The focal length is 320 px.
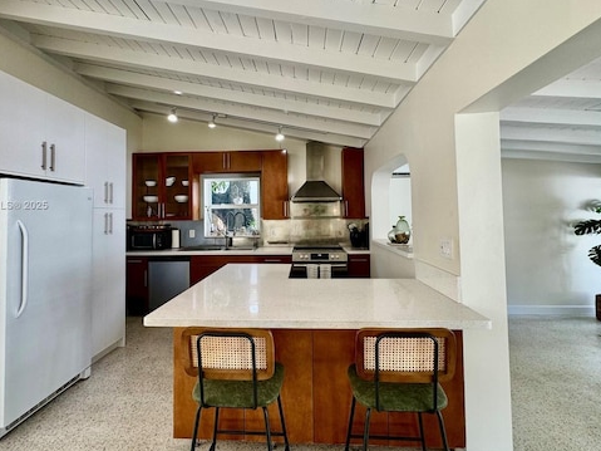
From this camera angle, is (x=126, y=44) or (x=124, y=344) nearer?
(x=126, y=44)

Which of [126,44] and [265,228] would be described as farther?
[265,228]

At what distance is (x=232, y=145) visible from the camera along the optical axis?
507cm

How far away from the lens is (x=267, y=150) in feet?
16.1

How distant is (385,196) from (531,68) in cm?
308

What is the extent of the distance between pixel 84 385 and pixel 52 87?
9.84 ft

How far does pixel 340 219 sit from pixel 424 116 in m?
2.95

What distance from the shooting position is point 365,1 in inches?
68.8

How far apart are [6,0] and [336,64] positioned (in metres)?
2.67

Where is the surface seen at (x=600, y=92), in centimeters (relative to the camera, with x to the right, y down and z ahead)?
(199, -89, 219)

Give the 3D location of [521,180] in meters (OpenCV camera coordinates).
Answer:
(3.16, -0.66, 4.75)

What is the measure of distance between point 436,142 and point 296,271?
7.36ft

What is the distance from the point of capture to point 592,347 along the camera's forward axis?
3663 mm

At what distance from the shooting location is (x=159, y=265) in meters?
4.60

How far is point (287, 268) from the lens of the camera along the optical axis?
115 inches

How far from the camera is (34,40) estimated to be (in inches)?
117

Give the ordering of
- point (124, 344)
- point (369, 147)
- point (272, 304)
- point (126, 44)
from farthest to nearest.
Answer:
point (369, 147)
point (124, 344)
point (126, 44)
point (272, 304)

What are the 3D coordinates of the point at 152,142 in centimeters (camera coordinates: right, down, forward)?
(-244, -137, 517)

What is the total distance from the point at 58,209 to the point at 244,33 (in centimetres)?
193

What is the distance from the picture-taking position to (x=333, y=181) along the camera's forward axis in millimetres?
5044

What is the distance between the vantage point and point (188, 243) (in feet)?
17.1

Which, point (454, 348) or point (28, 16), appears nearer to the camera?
point (454, 348)

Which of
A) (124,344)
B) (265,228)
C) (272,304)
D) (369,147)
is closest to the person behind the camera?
(272,304)
